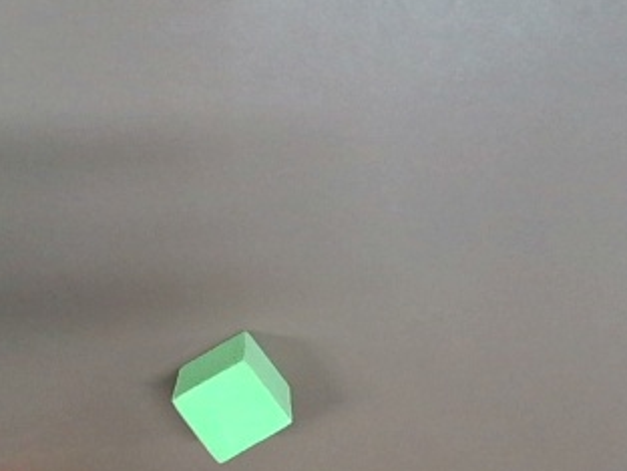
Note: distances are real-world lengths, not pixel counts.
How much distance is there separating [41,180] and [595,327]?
0.43m

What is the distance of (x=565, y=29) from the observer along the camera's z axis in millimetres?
546

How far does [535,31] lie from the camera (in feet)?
1.79

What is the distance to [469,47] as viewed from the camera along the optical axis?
0.55 metres

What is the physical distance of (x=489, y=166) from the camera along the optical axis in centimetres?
56.8

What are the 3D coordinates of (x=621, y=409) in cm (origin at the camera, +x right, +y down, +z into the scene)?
(25.2, 14.2, 61.9)

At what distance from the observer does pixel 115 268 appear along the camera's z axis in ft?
1.89

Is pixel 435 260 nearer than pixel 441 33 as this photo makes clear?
No

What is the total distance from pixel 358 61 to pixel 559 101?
15.0 centimetres

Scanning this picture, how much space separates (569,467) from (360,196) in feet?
0.95

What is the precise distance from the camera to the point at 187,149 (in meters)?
0.56

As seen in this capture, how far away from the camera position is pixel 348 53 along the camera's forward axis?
21.47 inches

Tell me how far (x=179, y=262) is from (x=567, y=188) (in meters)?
0.29

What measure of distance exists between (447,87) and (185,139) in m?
0.19

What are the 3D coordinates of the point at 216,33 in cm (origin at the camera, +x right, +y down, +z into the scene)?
(-6.6, -13.9, 53.9)

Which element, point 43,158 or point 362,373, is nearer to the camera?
point 43,158

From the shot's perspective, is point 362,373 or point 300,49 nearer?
point 300,49

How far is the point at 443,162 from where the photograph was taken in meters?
0.56

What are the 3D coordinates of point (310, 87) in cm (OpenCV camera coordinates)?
(-0.1, -10.4, 55.0)

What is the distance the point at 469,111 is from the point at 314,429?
0.27 metres

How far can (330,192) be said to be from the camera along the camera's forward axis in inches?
22.35
